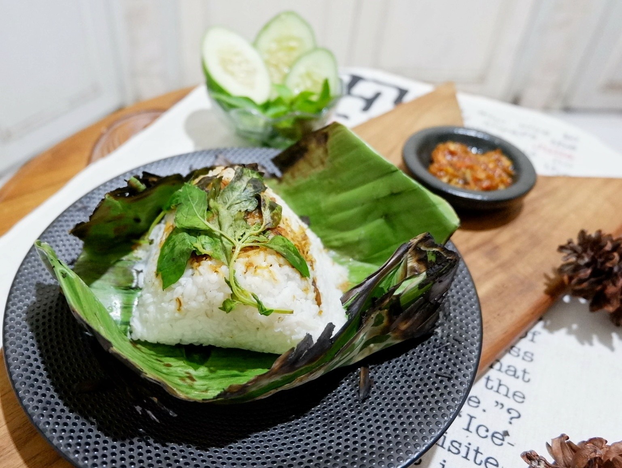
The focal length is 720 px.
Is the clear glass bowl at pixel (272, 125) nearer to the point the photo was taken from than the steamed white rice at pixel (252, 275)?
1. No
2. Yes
1.
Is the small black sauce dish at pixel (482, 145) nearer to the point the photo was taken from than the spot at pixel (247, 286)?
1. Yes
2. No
2.
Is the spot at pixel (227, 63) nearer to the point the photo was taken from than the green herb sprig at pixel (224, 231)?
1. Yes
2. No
2.
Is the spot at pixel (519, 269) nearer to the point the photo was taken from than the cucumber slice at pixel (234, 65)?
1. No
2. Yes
2.
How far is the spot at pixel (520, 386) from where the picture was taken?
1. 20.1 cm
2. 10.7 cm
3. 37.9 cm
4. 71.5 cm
3.
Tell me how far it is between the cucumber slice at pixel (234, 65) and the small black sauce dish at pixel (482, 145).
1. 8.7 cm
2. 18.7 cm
2.
